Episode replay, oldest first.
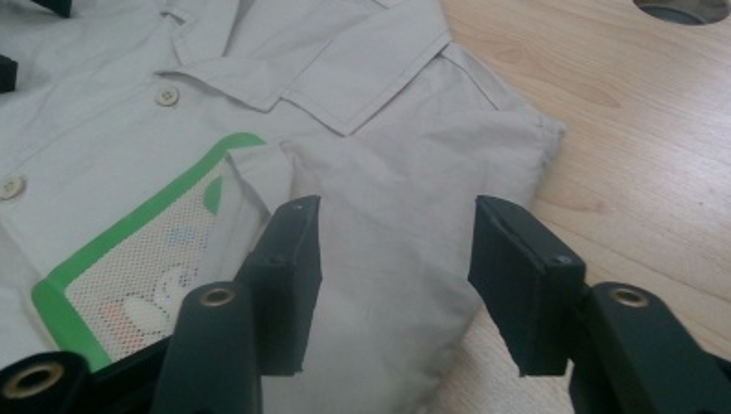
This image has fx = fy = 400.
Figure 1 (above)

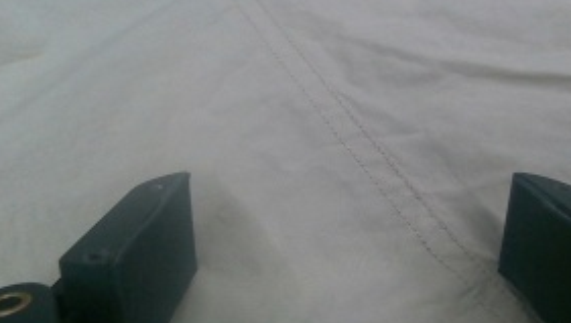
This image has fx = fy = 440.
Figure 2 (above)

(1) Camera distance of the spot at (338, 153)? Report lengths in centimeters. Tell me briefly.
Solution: About 12.2 cm.
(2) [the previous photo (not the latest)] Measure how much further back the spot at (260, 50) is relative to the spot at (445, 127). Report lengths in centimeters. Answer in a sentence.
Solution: My estimate is 6.2 cm.
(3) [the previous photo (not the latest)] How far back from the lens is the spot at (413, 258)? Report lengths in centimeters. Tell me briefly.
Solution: About 13.1 cm from the camera.
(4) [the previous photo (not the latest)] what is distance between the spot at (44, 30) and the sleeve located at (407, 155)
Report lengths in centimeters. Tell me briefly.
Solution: Approximately 25.2 cm.
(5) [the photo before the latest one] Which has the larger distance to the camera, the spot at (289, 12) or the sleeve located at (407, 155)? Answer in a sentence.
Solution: The spot at (289, 12) is deeper.
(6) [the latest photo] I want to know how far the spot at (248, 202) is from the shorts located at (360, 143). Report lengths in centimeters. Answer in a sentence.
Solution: It's about 3.6 cm.
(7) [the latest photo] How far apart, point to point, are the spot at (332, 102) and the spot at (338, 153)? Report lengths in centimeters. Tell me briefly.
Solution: Looks like 1.8 cm.
